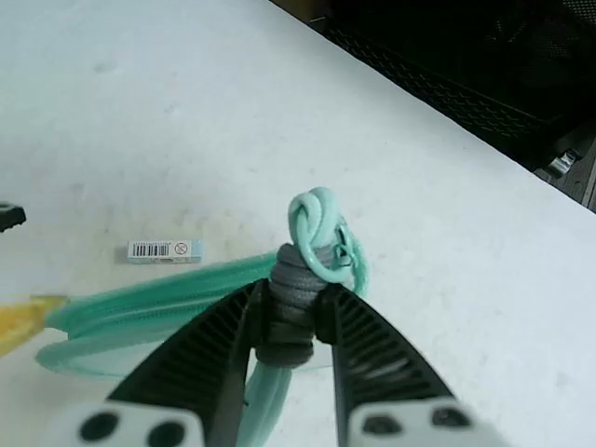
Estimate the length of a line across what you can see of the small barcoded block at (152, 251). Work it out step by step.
Physical size ≈ 6.0 cm
Endpoints: (126, 251), (201, 251)
Apparent size = 201 − 126 = 75 px
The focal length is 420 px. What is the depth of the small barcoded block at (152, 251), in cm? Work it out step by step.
Distance from the camera = focal length × physical size / apparent size = 420 × 6.0 / 75 = 33.6 cm
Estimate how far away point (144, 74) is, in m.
0.432
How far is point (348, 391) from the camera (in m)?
0.088
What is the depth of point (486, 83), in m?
0.574
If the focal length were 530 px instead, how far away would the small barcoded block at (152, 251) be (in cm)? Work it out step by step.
Distance from the camera = focal length × physical size / apparent size = 530 × 6.0 / 75 = 42.4 cm
